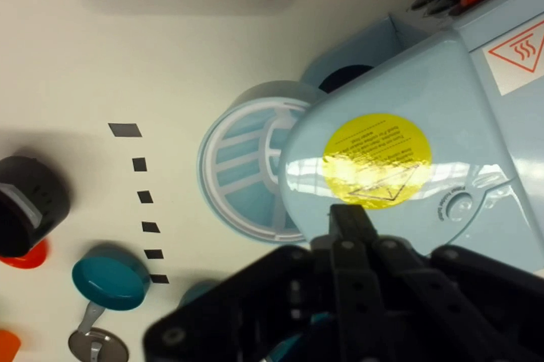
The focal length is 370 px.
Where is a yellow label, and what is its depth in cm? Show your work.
Position in the image: (379, 160)
Endpoints: (322, 161), (431, 161)
Size in pixels = 431 − 322 = 109 px
Physical size ≈ 6.4 cm
Depth = focal length × physical size / size in pixels = 370 × 6.4 / 109 = 21.7 cm
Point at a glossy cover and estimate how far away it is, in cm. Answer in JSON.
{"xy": [456, 146], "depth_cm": 21.4}
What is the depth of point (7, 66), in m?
0.438
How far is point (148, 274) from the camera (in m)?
0.567
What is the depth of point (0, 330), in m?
0.699
